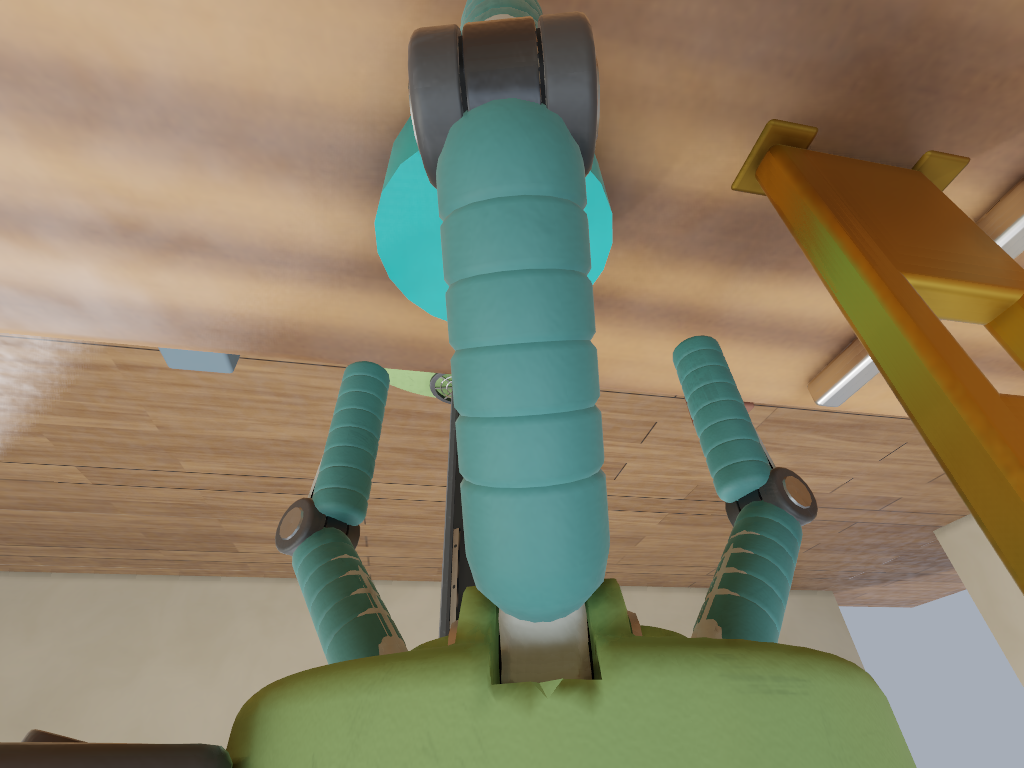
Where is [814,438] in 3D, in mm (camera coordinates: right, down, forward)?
(1102, 199, 1809)

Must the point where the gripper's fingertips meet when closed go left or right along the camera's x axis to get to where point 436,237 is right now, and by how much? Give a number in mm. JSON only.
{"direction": "left", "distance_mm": 25}

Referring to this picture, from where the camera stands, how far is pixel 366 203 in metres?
0.17

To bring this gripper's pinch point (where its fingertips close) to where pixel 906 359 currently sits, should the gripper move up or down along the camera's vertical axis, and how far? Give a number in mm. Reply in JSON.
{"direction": "down", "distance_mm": 21}

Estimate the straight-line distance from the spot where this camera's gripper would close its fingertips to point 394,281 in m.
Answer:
0.05

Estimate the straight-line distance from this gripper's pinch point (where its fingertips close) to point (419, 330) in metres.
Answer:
0.09

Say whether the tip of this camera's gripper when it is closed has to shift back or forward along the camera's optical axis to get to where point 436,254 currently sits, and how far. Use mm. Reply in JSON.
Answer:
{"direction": "forward", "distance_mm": 19}

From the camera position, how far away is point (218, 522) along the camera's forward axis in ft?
7.23

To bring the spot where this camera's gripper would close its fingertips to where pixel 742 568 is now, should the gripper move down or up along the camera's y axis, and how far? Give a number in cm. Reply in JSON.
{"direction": "down", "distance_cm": 6.3}

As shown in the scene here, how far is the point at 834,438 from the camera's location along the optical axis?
1814 millimetres

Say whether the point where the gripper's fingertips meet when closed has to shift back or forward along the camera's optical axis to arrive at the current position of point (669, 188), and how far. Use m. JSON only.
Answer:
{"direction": "forward", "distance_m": 0.035}

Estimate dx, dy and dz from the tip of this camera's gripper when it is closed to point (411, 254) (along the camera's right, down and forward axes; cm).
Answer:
(-3.3, -1.3, 1.9)

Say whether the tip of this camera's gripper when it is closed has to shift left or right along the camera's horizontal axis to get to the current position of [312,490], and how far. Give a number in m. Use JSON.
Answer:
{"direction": "left", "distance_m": 0.054}

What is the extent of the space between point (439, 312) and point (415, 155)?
0.05 metres

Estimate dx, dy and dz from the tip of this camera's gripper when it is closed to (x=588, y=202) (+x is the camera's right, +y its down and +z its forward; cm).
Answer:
(1.8, -2.5, 0.7)

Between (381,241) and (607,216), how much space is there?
66mm

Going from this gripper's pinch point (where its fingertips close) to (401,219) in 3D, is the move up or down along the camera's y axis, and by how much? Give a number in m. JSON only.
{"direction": "up", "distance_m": 0.021}

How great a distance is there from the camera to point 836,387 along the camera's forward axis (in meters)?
0.23

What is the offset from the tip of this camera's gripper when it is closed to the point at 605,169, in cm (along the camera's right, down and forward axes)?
(2.7, -4.3, 2.9)
